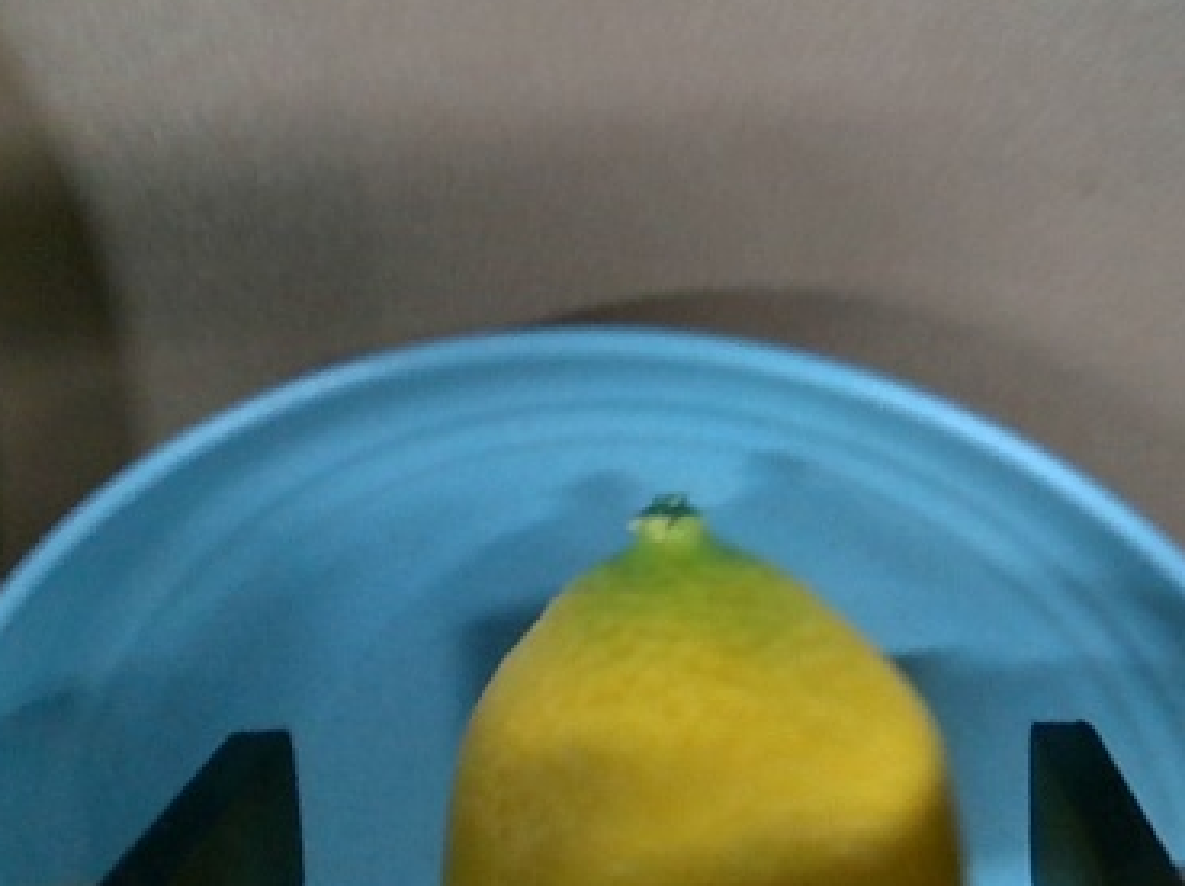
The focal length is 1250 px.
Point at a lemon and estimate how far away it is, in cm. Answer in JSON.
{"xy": [692, 820], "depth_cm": 12.2}
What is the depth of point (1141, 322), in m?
0.164
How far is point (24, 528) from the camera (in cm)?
17.5
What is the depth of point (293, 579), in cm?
16.3
